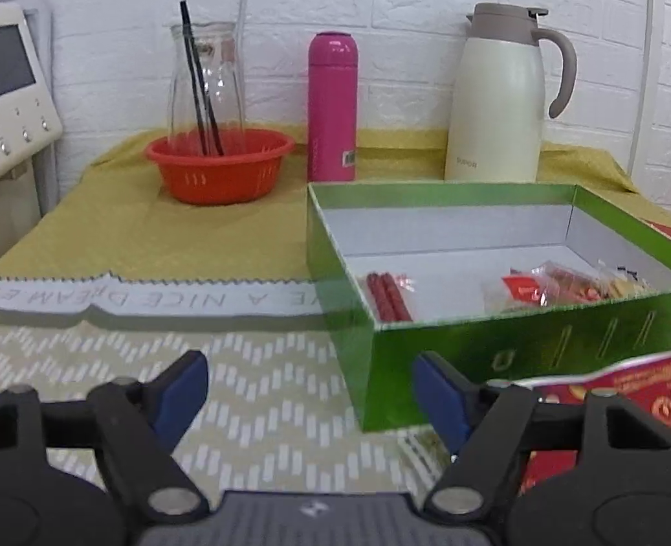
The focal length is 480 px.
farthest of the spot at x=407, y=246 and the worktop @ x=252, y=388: the spot at x=407, y=246
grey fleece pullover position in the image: no grey fleece pullover in view
